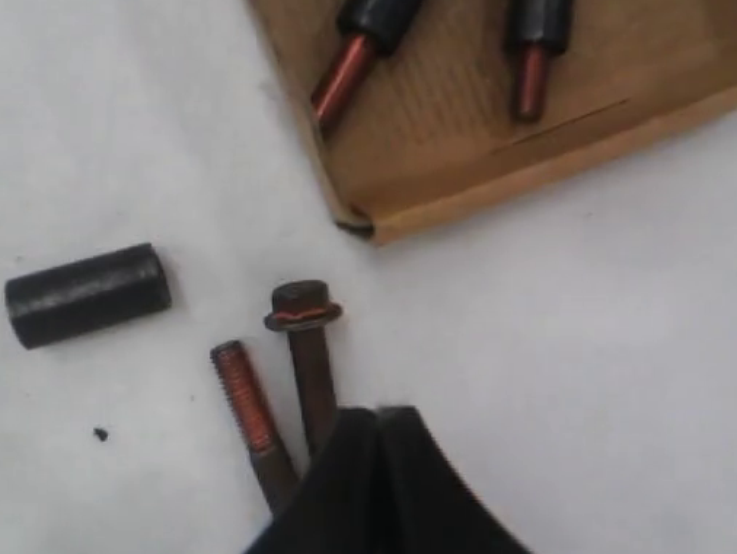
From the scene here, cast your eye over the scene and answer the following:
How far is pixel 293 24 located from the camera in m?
0.22

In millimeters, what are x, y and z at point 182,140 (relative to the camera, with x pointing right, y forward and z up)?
(-55, 210, 40)

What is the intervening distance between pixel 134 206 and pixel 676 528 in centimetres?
21.0

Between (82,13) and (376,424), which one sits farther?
(82,13)

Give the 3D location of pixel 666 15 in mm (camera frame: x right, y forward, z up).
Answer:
(103, 245, 90)

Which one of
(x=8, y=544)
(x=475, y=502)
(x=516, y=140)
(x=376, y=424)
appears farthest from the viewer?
(x=516, y=140)

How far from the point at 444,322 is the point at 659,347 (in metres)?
0.08

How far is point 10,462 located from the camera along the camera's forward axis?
200 mm

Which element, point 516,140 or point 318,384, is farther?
point 516,140

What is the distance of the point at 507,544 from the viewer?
0.254 feet

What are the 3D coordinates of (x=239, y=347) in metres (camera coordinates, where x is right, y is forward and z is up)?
(-0.038, 0.211, -0.021)

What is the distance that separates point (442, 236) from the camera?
0.751 feet

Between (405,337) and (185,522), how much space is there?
3.34 inches

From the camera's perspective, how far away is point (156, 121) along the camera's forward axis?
20.8cm

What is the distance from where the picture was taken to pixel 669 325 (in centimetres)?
24.9

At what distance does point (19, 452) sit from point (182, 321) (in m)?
0.06

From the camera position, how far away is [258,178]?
8.46 inches

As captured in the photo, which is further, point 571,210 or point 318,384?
point 571,210

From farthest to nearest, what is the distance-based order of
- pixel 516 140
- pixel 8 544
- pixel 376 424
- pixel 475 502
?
pixel 516 140 → pixel 8 544 → pixel 376 424 → pixel 475 502

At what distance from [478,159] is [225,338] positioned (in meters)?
0.10

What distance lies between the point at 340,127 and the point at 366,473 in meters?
0.14

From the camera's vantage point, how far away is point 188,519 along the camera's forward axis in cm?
21.1

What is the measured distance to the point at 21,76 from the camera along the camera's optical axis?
0.655ft
